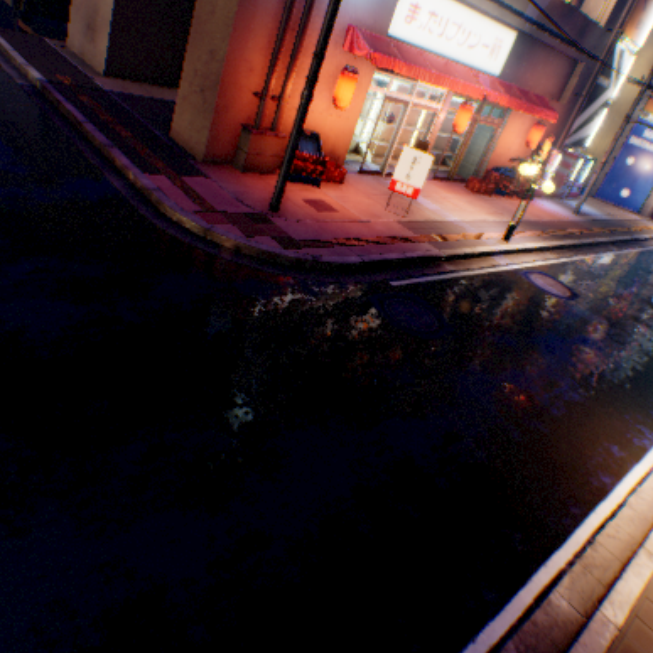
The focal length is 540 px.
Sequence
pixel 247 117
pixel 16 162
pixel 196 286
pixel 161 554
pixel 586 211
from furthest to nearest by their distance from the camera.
pixel 586 211 → pixel 247 117 → pixel 16 162 → pixel 196 286 → pixel 161 554

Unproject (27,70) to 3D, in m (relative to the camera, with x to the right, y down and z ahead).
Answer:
(-7.67, -6.72, 14.02)

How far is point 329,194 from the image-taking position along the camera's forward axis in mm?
13280

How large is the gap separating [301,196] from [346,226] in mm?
1534

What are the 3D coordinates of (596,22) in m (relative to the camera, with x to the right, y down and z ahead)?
(10.51, -11.84, 19.30)

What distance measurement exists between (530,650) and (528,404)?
405cm

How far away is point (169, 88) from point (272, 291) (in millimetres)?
11870

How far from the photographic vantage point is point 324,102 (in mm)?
13274

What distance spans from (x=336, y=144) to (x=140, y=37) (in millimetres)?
6992

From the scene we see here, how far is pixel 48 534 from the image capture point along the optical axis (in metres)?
4.52

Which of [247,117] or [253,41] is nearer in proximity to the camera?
[253,41]

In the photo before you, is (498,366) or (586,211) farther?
(586,211)

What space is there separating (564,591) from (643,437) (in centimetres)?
417

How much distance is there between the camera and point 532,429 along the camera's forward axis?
25.5 ft

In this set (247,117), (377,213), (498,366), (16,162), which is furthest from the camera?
(377,213)

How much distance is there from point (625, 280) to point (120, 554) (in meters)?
16.3

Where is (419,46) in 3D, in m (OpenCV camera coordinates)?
(2.65, -7.93, 14.39)

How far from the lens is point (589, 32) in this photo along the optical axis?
18850 millimetres

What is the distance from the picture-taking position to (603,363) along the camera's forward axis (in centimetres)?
1047

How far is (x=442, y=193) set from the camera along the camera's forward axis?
17.3 meters

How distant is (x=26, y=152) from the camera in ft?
33.6

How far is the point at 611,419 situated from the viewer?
344 inches

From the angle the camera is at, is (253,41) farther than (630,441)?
Yes
